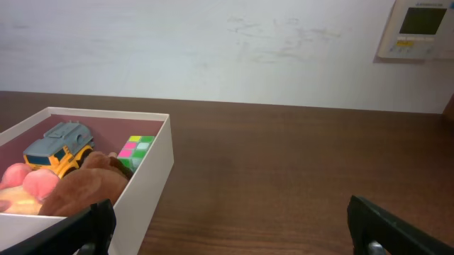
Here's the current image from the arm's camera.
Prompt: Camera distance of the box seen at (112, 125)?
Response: 35.8 centimeters

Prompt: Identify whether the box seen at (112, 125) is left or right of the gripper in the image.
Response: left

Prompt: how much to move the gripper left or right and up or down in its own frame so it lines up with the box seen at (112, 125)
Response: left: 17.7 centimeters, down: 7.5 centimeters

